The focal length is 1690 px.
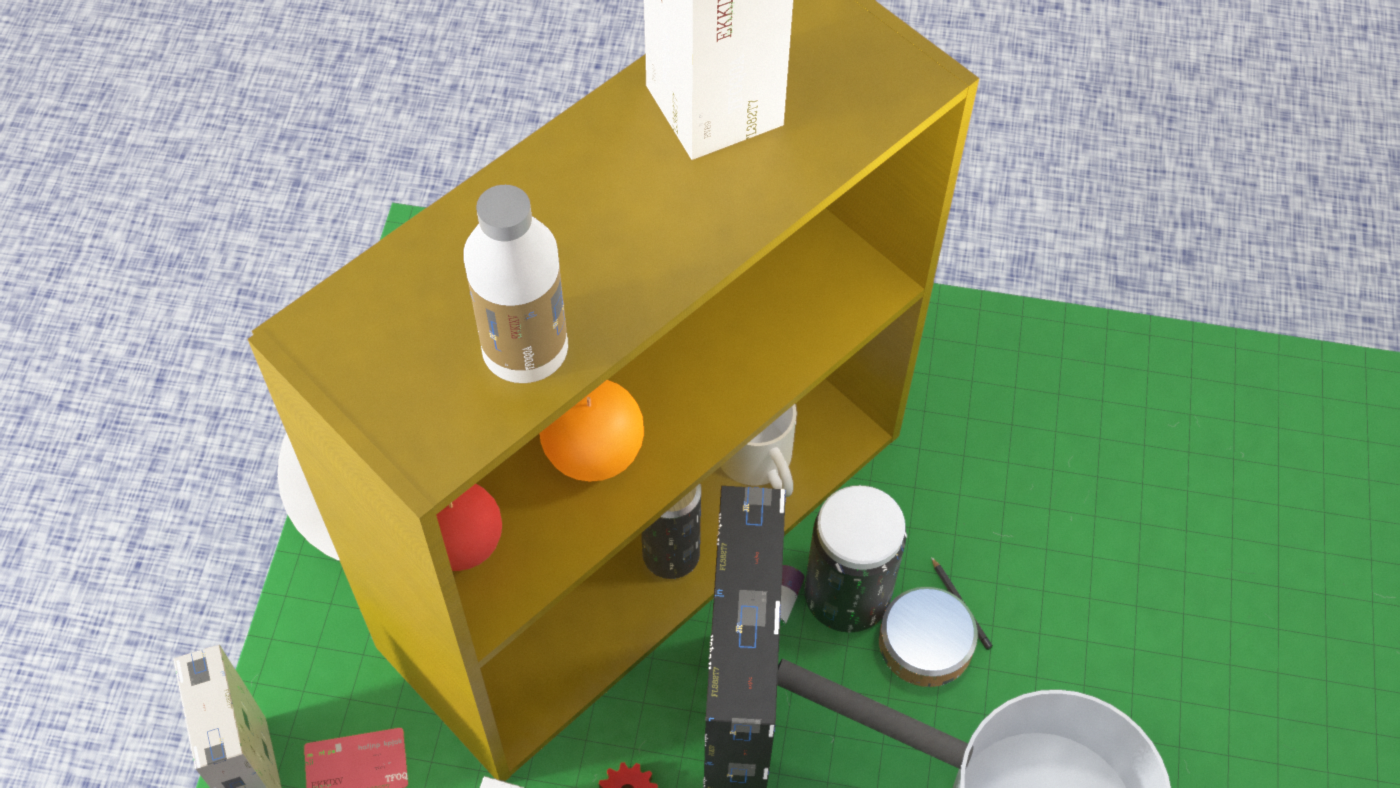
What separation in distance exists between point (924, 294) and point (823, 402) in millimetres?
256

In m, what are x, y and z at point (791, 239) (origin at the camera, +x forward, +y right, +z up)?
(1.425, 0.077, 0.131)

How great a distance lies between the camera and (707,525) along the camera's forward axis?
1.570 meters

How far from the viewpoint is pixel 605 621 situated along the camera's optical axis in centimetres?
152.0

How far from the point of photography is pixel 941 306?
1.709 metres

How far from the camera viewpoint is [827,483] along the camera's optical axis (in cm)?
159.3

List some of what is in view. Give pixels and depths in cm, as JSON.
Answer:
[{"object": "pencil", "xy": [955, 592], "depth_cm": 154.2}, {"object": "card", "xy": [358, 761], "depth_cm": 146.3}]

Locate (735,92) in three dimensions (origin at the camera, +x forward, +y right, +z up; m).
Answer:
(1.108, 0.023, 0.198)

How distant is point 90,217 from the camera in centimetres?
251.5

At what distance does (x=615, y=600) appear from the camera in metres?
1.530

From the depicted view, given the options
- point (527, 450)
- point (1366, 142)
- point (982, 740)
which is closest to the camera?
point (527, 450)

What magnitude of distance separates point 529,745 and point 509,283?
2.028 ft

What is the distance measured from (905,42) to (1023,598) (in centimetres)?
57.7

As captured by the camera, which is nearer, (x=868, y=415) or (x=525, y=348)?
(x=525, y=348)

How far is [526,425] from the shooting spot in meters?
1.041

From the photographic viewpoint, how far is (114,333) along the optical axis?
7.911 ft

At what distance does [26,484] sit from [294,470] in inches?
34.58
